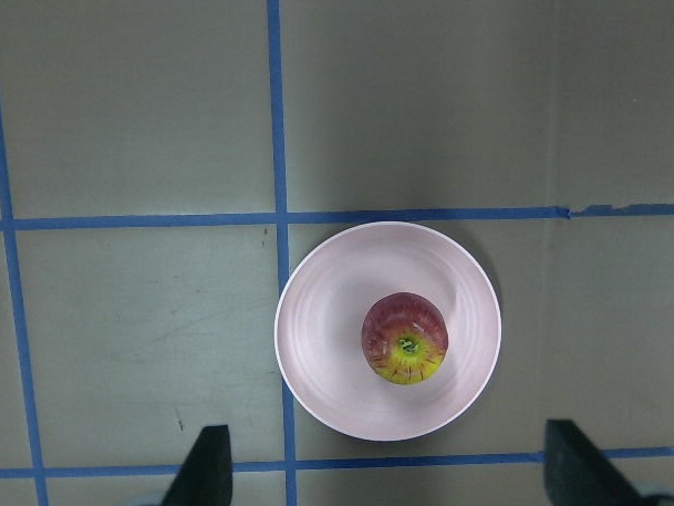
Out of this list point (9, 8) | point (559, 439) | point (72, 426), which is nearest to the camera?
point (559, 439)

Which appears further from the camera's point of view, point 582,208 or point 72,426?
point 72,426

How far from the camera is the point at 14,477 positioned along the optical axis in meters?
0.50

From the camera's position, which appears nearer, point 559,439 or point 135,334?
point 559,439

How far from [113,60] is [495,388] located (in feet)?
1.48

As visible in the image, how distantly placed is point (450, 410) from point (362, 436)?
0.277ft

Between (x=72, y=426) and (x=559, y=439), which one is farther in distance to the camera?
(x=72, y=426)

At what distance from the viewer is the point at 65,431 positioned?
1.614ft

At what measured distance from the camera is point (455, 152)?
1.472ft

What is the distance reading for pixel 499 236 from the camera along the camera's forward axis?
46.2 cm

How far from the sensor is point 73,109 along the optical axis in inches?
17.34

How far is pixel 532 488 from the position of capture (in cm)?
50.6

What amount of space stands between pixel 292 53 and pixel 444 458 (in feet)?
1.32

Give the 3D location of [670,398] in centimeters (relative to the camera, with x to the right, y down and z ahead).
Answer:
(32.3, 14.1, 49.0)

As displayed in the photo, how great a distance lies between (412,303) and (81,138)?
31.6cm

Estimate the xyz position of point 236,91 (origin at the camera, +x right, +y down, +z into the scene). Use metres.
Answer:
(-0.086, -0.139, 0.439)

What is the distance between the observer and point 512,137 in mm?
447

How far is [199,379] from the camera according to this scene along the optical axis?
0.48m

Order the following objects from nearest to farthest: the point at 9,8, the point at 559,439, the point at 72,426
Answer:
the point at 559,439 < the point at 9,8 < the point at 72,426

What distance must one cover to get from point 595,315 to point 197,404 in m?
0.38

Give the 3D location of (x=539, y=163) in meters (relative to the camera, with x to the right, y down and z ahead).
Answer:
(0.180, -0.080, 0.450)

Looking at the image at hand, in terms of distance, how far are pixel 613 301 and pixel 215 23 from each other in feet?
1.42

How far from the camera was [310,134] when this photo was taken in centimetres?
44.6
